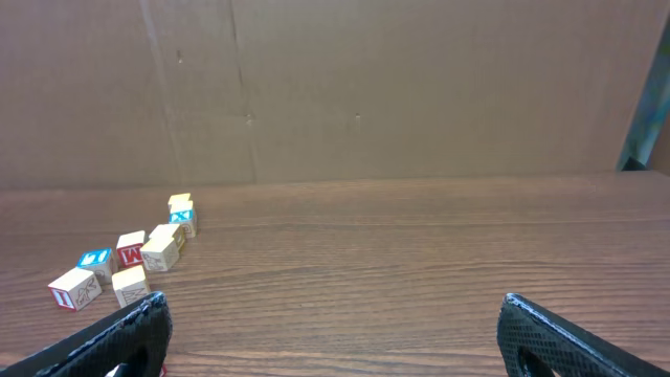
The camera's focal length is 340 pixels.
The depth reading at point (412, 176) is 632 mm.
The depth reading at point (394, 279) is 382 mm.
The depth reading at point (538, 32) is 523 mm.
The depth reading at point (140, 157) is 639 mm.
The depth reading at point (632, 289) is 345 mm.
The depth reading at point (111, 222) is 535 mm.
